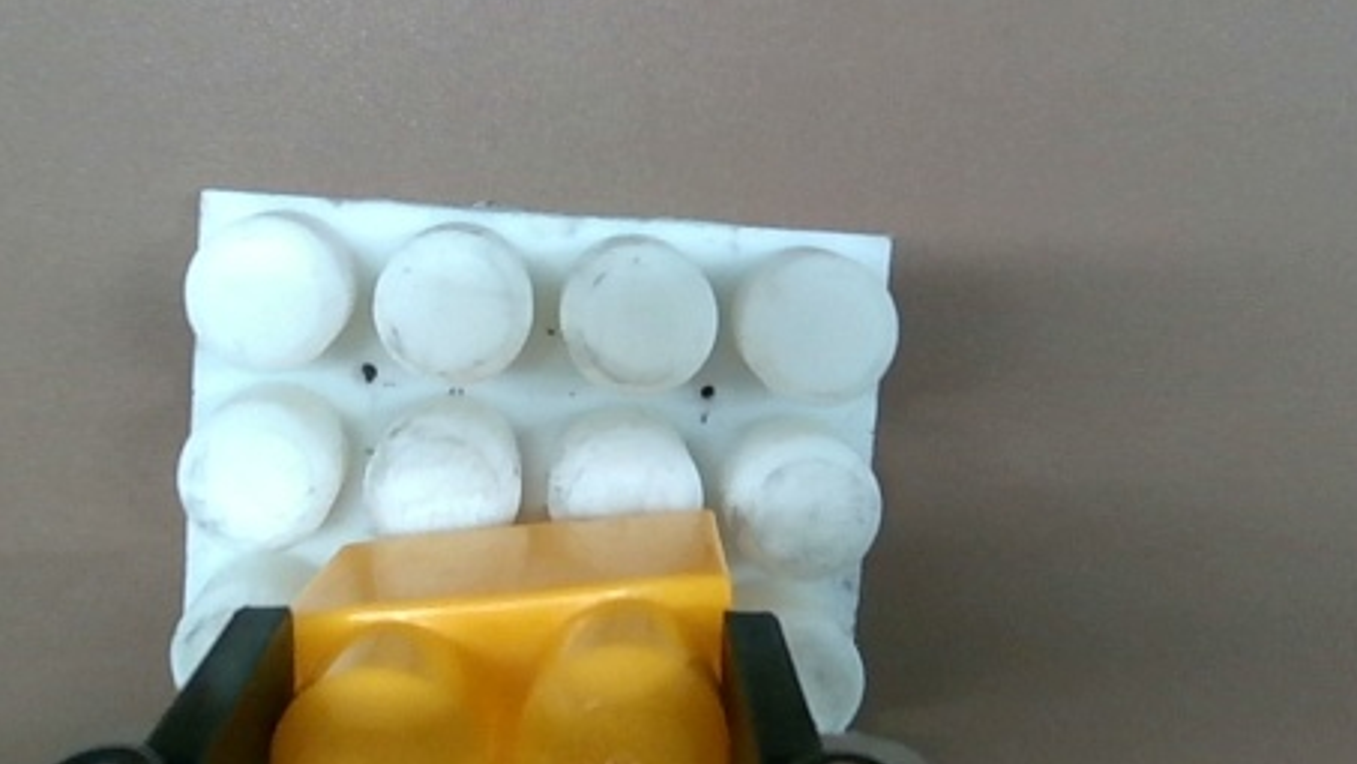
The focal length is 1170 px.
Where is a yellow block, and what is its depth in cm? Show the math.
Position in the image: (513, 666)
Edges: (285, 716), (718, 680)
Size in the image = √((718 − 285)² + (716 − 680)²) = 434 px
Real size ≈ 5.3 cm
Depth = focal length × real size ÷ size in the image = 1170 × 5.3 ÷ 434 = 14.3 cm
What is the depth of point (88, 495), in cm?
21.8
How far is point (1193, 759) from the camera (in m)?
0.23
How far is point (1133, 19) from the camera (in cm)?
21.7
